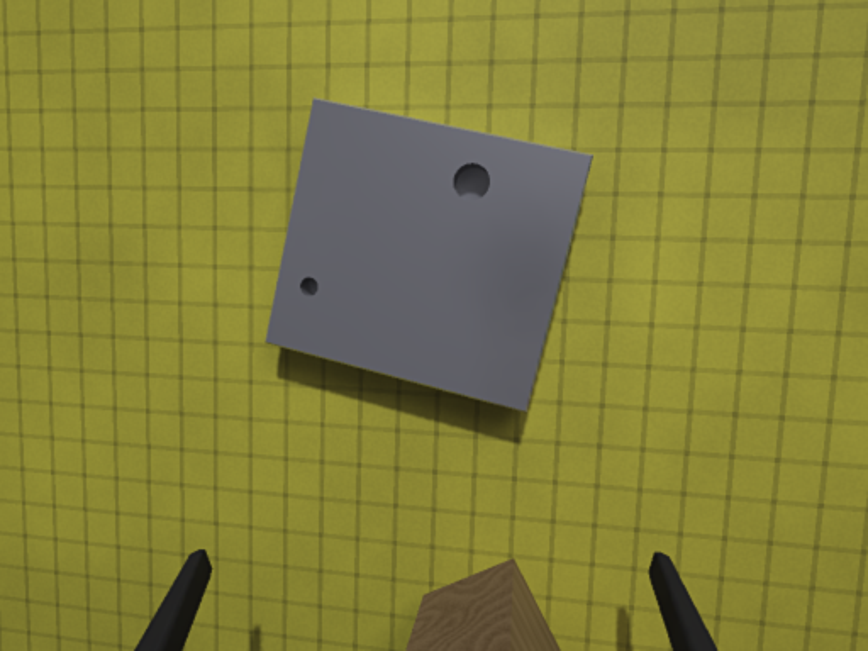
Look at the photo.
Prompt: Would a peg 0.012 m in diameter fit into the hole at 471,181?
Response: no

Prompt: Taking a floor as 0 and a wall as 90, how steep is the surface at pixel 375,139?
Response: around 0°

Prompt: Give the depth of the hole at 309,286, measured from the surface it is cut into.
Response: around 0.005 m

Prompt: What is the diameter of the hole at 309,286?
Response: around 0.005 m

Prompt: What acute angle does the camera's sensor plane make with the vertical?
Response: around 79°

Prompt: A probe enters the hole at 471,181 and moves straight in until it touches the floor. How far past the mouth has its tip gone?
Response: around 0.006 m

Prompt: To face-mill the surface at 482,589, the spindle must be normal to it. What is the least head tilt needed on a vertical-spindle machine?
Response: around 90°

